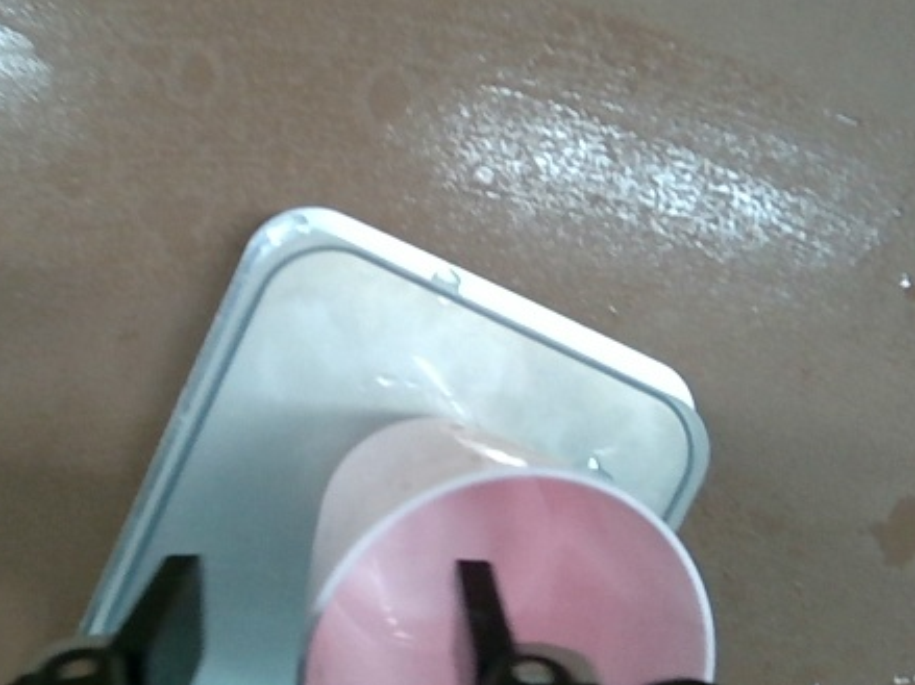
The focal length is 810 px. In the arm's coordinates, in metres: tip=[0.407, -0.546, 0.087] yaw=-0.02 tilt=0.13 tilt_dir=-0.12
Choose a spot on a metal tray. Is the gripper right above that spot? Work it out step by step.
Metal tray: pixel (278, 442)
Spot straight below the gripper: (326, 625)
Offset right in the image ≈ -0.009 m
Offset up in the image ≈ 0.026 m
Image right, in the arm's axes = (cos(yaw), sin(yaw)) = (cos(-0.02), sin(-0.02)) = (1.000, -0.020)
Image up, in the arm's axes = (-sin(yaw), cos(yaw)) = (0.020, 1.000)
Move = offset right × image right + offset up × image up = -0.009 × (1.000, -0.020) + 0.026 × (0.020, 1.000) = (-0.008, 0.026) m
Goal = tip + move = (0.407, -0.546) + (-0.008, 0.026) = (0.399, -0.520) m
Length of the move = √((-0.008)² + 0.026²) = 0.027 m
Lined up (within 0.02 m)? 0.027 ≥ 0.02, so no
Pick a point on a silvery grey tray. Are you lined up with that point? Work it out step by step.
Silvery grey tray: pixel (330, 338)
Spot straight below the gripper: (326, 625)
Offset right in the image ≈ 0.006 m
Offset up in the image ≈ 0.054 m
Image right, in the arm's axes = (cos(yaw), sin(yaw)) = (cos(-0.02), sin(-0.02)) = (1.000, -0.020)
Image up, in the arm's axes = (-sin(yaw), cos(yaw)) = (0.020, 1.000)
Move = offset right × image right + offset up × image up = 0.006 × (1.000, -0.020) + 0.054 × (0.020, 1.000) = (0.007, 0.054) m
Goal = tip + move = (0.407, -0.546) + (0.007, 0.054) = (0.414, -0.492) m
Length of the move = √(0.007² + 0.054²) = 0.054 m
Lined up (within 0.02 m)? 0.054 ≥ 0.02, so no
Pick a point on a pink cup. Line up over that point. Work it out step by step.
Pink cup: pixel (590, 571)
Spot straight below the gripper: (326, 625)
Offset right in the image ≈ 0.064 m
Offset up in the image ≈ 0.000 m
Image right, in the arm's axes = (cos(yaw), sin(yaw)) = (cos(-0.02), sin(-0.02)) = (1.000, -0.020)
Image up, in the arm's axes = (-sin(yaw), cos(yaw)) = (0.020, 1.000)
Move = offset right × image right + offset up × image up = 0.064 × (1.000, -0.020) + 0.000 × (0.020, 1.000) = (0.064, -0.001) m
Goal = tip + move = (0.407, -0.546) + (0.064, -0.001) = (0.471, -0.547) m
Length of the move = √(0.064² + (-0.001)²) = 0.064 m
Already lined up (within 0.02 m)? 0.064 ≥ 0.02, so no
